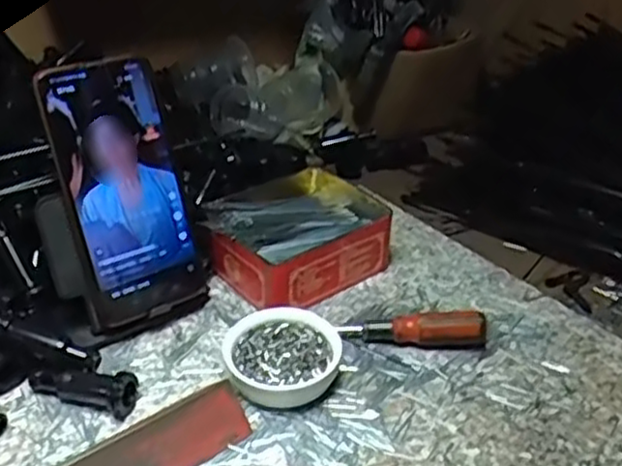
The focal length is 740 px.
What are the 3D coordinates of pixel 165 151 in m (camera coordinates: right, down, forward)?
(-0.098, -0.055, 0.502)

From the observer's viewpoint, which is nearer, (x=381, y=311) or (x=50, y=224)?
(x=50, y=224)

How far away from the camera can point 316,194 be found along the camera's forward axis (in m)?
0.636

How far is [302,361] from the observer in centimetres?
46.8

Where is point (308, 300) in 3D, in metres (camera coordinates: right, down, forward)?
(-0.002, 0.049, 0.535)

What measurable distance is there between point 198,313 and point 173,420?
127mm

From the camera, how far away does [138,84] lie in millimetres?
492

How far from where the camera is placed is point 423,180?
0.773 metres

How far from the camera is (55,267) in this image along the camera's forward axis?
0.478 metres

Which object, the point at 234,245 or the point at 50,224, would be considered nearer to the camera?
the point at 50,224

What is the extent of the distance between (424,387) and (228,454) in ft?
0.437

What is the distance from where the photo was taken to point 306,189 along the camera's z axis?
635 mm

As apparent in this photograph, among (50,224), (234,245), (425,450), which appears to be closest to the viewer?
(425,450)

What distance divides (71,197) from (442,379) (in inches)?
10.46

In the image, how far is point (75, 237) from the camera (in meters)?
0.478

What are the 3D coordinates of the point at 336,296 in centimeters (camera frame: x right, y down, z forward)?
(1.9, 4.8, 55.6)

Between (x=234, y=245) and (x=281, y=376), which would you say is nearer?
(x=281, y=376)

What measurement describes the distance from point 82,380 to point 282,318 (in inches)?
5.14

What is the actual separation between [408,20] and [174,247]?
0.399 m

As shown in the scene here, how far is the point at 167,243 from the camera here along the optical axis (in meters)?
0.510

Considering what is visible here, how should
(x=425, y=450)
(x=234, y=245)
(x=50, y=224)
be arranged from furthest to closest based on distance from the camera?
(x=234, y=245)
(x=50, y=224)
(x=425, y=450)

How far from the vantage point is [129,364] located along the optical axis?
19.20 inches

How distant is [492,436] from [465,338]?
0.077 metres
